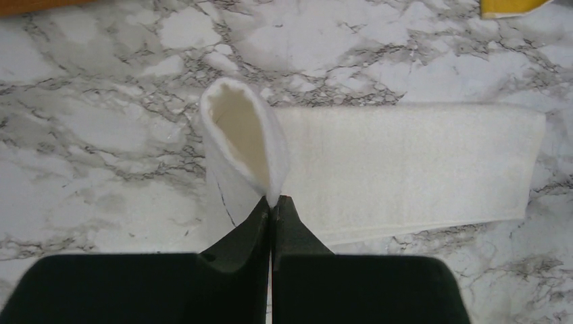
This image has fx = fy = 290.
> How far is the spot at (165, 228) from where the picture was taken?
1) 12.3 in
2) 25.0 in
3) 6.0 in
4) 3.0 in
1
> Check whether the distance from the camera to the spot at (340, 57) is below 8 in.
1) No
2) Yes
1
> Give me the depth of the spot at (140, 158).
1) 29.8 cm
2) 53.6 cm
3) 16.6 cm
1
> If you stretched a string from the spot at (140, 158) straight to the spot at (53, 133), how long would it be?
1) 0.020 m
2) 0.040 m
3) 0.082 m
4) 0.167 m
3
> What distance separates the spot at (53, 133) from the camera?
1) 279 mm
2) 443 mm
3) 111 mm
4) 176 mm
1
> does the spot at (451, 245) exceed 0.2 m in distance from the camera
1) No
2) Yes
2
